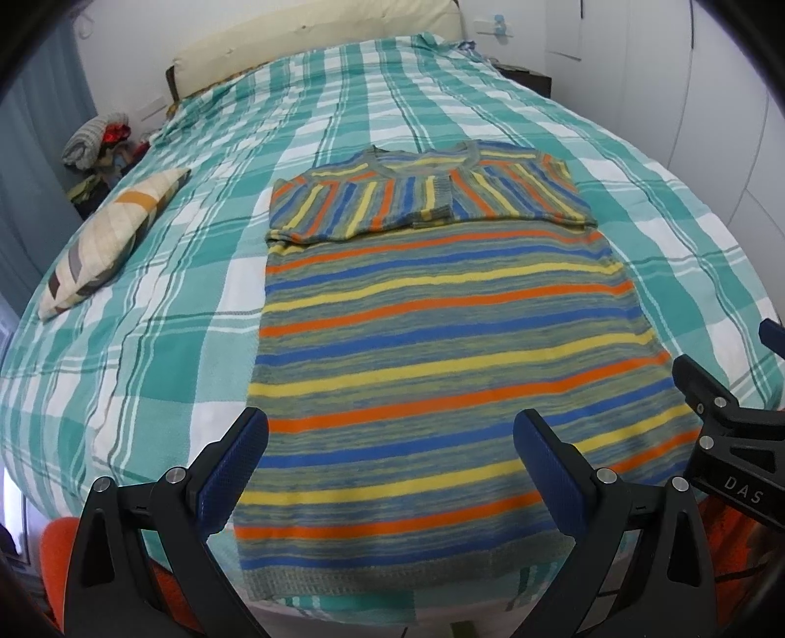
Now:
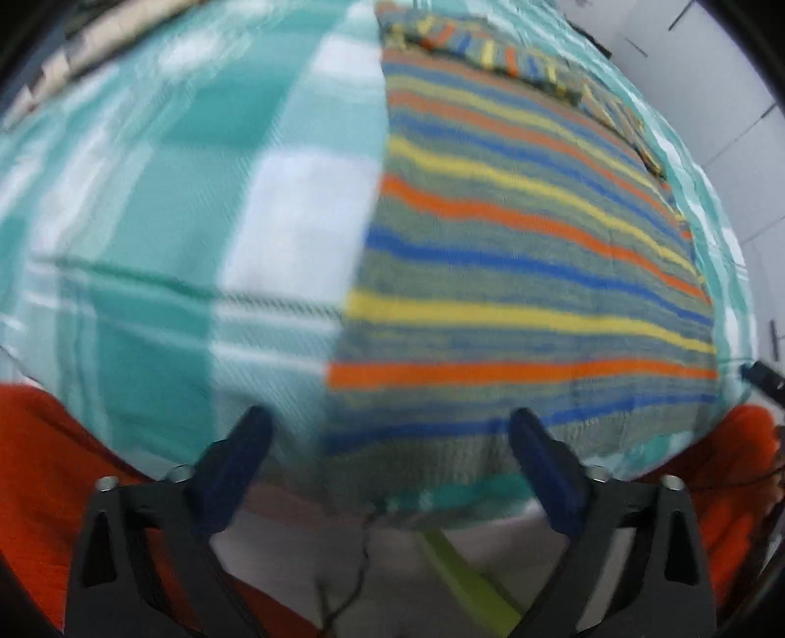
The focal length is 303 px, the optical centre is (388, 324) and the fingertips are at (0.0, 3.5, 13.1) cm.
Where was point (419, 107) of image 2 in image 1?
[277, 334]
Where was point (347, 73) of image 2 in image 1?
[240, 300]
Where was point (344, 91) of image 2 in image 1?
[238, 320]
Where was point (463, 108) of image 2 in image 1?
[315, 315]
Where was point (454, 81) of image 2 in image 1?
[314, 280]
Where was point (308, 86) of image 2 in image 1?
[216, 326]
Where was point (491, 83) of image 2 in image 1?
[354, 254]
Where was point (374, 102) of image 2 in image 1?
[255, 329]
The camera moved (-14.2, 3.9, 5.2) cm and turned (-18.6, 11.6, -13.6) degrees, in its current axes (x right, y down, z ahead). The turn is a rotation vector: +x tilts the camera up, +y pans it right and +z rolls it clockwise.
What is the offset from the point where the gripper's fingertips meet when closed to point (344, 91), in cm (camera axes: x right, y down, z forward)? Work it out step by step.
In image 1: (238, 320)
Lens distortion: too large to triangulate
Depth by eye ≈ 14.3 cm
Right of the camera ≈ -2.7 cm
Down from the camera ≈ -14.2 cm
From the fingertips = (right, down, depth) − fingertips = (-2.7, -14.2, 14.3) − (0.0, 3.5, 13.1) = (-2.7, -17.7, 1.2) cm
Is that point where the fingertips would close? no
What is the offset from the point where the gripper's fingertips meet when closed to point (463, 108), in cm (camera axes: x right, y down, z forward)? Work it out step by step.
In image 1: (315, 315)
Lens distortion: too large to triangulate
Depth by eye ≈ 15.4 cm
Right of the camera ≈ 4.8 cm
Down from the camera ≈ -13.9 cm
From the fingertips = (right, down, depth) − fingertips = (4.8, -13.9, 15.4) − (0.0, 3.5, 13.1) = (4.8, -17.4, 2.3) cm
Is that point where the fingertips would close? no
